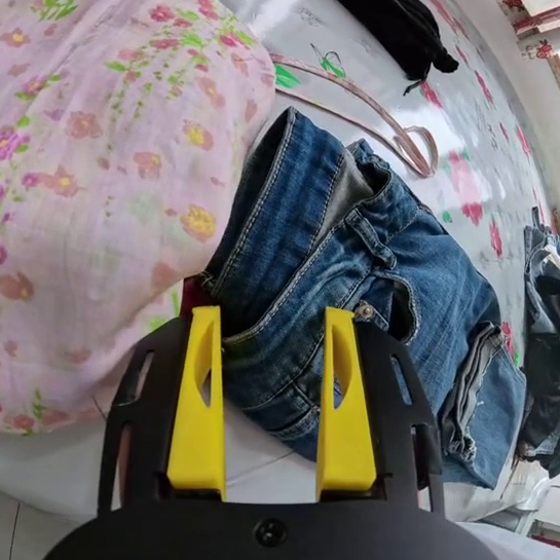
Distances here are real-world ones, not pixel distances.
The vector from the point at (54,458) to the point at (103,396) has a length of 77 millimetres.
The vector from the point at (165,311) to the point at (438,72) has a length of 847 millimetres.
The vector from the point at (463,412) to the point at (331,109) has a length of 531 millimetres.
